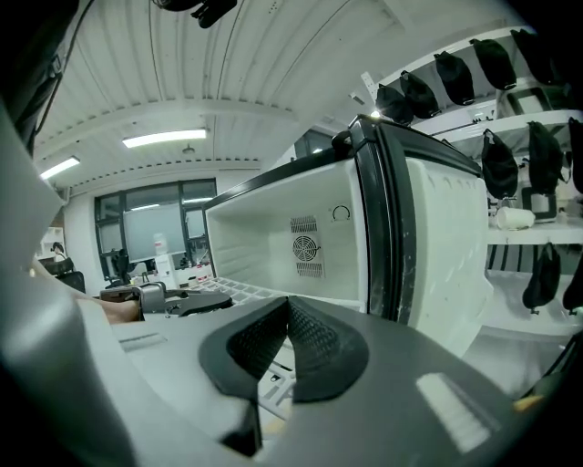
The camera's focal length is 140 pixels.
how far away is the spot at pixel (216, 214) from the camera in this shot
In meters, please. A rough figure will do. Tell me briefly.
Looks like 0.4 m.
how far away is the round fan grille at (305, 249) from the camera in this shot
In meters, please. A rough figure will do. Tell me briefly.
Looks like 0.5 m.
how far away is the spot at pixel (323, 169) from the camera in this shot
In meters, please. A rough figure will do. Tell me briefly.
Looks like 0.2 m.
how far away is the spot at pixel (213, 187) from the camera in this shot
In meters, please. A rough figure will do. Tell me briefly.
Looks like 3.5 m.
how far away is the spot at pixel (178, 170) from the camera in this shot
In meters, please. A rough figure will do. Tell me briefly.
Looks like 2.8 m.
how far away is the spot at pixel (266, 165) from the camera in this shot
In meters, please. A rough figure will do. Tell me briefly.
Looks like 3.8 m.
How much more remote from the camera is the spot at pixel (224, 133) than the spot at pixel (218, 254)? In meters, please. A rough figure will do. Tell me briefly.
Roughly 1.8 m.
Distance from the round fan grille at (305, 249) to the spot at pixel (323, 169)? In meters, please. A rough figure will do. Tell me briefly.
Just about 0.3 m.
